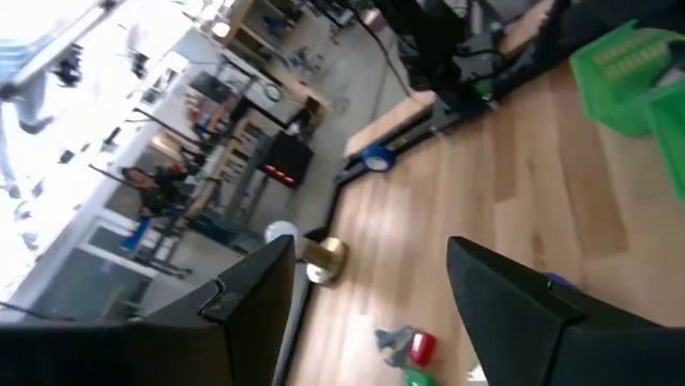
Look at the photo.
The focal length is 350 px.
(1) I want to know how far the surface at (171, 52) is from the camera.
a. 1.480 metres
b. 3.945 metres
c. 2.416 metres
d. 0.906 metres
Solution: b
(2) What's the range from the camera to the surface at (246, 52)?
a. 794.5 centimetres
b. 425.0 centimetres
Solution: b
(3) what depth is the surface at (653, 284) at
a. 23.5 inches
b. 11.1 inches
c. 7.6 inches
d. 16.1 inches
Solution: b
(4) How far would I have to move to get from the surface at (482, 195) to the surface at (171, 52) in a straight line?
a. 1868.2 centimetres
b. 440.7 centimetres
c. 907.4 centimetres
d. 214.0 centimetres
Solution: b
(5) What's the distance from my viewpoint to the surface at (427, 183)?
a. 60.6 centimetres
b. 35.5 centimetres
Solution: a
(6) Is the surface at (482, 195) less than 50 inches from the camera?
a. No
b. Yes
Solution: b
